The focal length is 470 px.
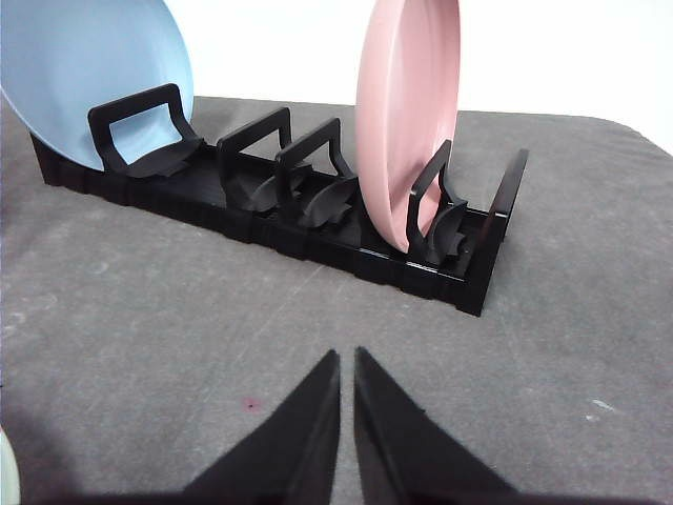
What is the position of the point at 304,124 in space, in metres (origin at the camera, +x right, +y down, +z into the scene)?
(-0.053, -0.163, 0.613)

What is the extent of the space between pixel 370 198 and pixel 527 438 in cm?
15.6

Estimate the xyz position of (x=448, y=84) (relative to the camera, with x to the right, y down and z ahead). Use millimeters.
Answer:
(84, -135, 388)

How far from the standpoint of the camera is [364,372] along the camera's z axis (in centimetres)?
10.8

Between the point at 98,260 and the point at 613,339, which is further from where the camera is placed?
the point at 98,260

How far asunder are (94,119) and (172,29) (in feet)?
0.502

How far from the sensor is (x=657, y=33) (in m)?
0.631

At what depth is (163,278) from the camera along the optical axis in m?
0.333

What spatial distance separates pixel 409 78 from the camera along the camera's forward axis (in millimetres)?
336

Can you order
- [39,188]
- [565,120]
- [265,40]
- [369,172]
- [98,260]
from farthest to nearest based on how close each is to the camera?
1. [565,120]
2. [265,40]
3. [39,188]
4. [98,260]
5. [369,172]

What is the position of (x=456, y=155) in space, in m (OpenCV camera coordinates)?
(0.131, -0.113, 0.560)

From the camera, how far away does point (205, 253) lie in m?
0.361

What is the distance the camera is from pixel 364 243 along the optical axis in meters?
0.339

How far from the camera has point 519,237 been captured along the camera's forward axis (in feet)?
1.349

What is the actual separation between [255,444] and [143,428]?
0.185 meters

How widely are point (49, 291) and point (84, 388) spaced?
0.095 metres

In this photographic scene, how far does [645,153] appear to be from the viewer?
0.608 metres

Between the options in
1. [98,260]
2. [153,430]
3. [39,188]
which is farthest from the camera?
[39,188]

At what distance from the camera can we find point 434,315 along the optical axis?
1.044ft

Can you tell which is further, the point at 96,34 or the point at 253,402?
the point at 96,34

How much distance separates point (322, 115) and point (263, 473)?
2.038 ft

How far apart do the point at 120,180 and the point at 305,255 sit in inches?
6.94

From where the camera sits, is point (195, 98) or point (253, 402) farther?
point (195, 98)
